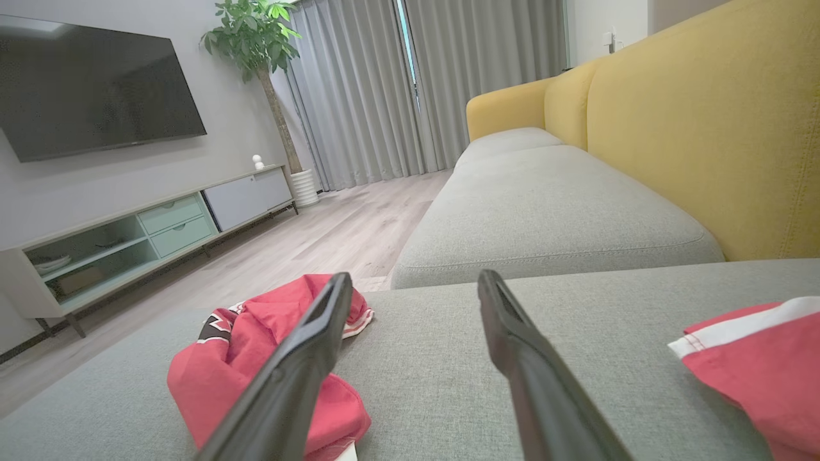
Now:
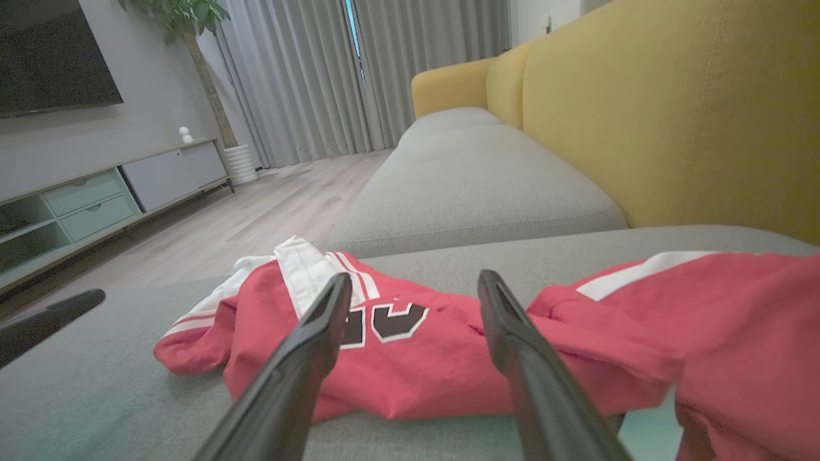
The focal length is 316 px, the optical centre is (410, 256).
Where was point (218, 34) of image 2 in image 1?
[288, 71]
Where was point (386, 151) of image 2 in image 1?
[440, 173]
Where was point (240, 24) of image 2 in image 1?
[307, 60]
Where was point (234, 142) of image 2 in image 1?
[299, 168]
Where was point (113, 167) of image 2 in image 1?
[197, 191]
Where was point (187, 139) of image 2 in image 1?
[259, 166]
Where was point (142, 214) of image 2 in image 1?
[219, 233]
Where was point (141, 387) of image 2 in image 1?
hidden
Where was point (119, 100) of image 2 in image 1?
[203, 132]
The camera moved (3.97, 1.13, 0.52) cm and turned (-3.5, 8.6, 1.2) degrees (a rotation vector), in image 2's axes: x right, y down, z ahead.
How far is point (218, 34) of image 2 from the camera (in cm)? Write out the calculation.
Match in image 1: (288, 71)
Lens distortion: small
With the camera's turn undone = (288, 71) rotated by (3.5, -8.6, -1.2) degrees = (218, 32)
Shift in y = 32 - 34 = -2 px, too small to triangulate
Depth by eye ≈ 318.4 cm
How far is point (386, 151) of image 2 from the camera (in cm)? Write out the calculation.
Match in image 1: (440, 173)
Lens distortion: small
With the camera's turn undone = (440, 173) rotated by (3.5, -8.6, -1.2) degrees = (391, 152)
Shift in x = 391 - 386 = 5 px, too small to triangulate
Depth by eye ≈ 340.4 cm
